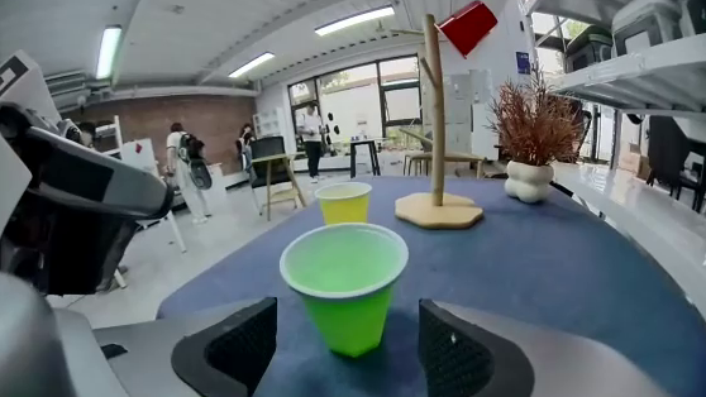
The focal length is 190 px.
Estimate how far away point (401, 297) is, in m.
0.161
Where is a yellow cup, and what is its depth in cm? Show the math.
Position in the image: (344, 201)
Endpoints: (320, 204), (369, 200)
Size in the image = √((369 − 320)² + (204 − 200)²) = 49 px
True size ≈ 5.9 cm
Distance = focal length × true size / size in the image = 190 × 5.9 / 49 = 22.9 cm
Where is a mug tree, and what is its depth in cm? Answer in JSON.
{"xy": [437, 115], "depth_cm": 27.1}
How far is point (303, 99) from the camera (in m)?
4.602
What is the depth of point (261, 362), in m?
0.070
